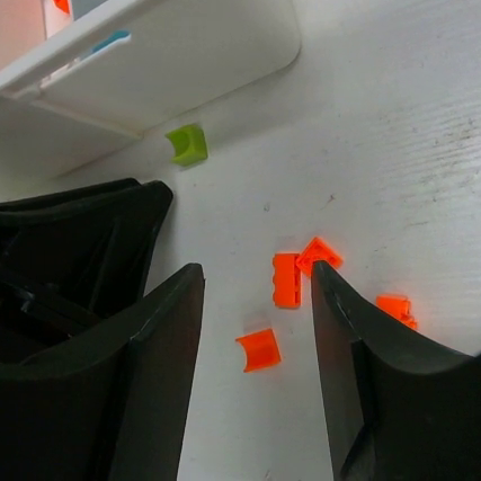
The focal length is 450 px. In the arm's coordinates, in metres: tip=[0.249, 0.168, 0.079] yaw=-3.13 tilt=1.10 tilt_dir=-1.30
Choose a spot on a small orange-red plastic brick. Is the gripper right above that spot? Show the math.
Small orange-red plastic brick: at (317, 250)
Going straight down, the gripper lands at: (319, 275)
Gap right in the image ≈ 0.000 m
Gap up in the image ≈ 0.011 m
Image right, in the arm's axes = (cos(yaw), sin(yaw)) = (cos(-3.13), sin(-3.13)) = (-1.000, -0.012)
Image up, in the arm's axes = (-sin(yaw), cos(yaw)) = (0.012, -1.000)
Move = gap right × image right + gap up × image up = 0.000 × (-1.000, -0.012) + 0.011 × (0.012, -1.000) = (0.000, -0.011) m
Target = tip + move = (0.249, 0.168) + (0.000, -0.011) = (0.249, 0.157) m
Distance to move = √(0.000² + (-0.011)²) = 0.011 m
Lined up (within 0.02 m)? 0.011 < 0.02, so yes
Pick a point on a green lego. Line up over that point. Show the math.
Green lego: at (188, 137)
Going straight down, the gripper lands at: (319, 275)
Gap right in the image ≈ -0.064 m
Gap up in the image ≈ 0.071 m
Image right, in the arm's axes = (cos(yaw), sin(yaw)) = (cos(-3.13), sin(-3.13)) = (-1.000, -0.012)
Image up, in the arm's axes = (-sin(yaw), cos(yaw)) = (0.012, -1.000)
Move = gap right × image right + gap up × image up = -0.064 × (-1.000, -0.012) + 0.071 × (0.012, -1.000) = (0.065, -0.070) m
Target = tip + move = (0.249, 0.168) + (0.065, -0.070) = (0.314, 0.098) m
Distance to move = √(0.065² + (-0.070)²) = 0.096 m
Already lined up (within 0.02 m)? 0.096 ≥ 0.02, so no
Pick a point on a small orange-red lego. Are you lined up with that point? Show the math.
Small orange-red lego: at (259, 345)
Going straight down, the gripper lands at: (319, 275)
Gap right in the image ≈ -0.030 m
Gap up in the image ≈ -0.032 m
Image right, in the arm's axes = (cos(yaw), sin(yaw)) = (cos(-3.13), sin(-3.13)) = (-1.000, -0.012)
Image up, in the arm's axes = (-sin(yaw), cos(yaw)) = (0.012, -1.000)
Move = gap right × image right + gap up × image up = -0.030 × (-1.000, -0.012) + (-0.032) × (0.012, -1.000) = (0.030, 0.032) m
Target = tip + move = (0.249, 0.168) + (0.030, 0.032) = (0.279, 0.200) m
Distance to move = √(0.030² + 0.032²) = 0.044 m
Lined up (within 0.02 m)? 0.044 ≥ 0.02, so no
